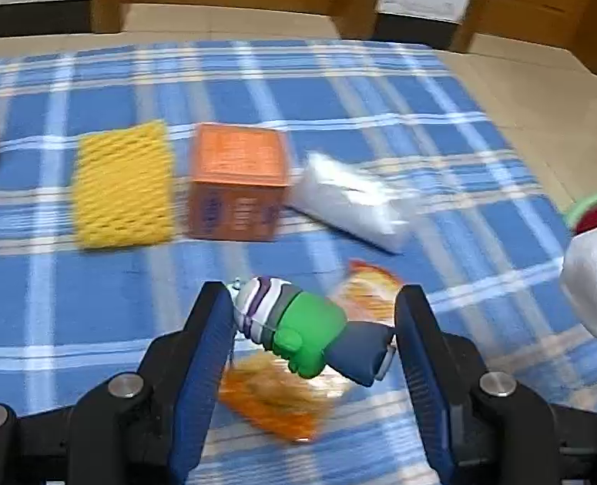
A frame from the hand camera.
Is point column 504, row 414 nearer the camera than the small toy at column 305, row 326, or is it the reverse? Point column 504, row 414.
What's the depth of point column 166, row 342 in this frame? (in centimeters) 9.7 cm.
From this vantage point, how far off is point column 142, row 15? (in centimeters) 149.9 cm.
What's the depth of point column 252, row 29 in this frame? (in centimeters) 153.0 cm.
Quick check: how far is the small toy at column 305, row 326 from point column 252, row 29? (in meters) 1.608 m.
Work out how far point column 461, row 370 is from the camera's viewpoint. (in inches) 3.4 in.
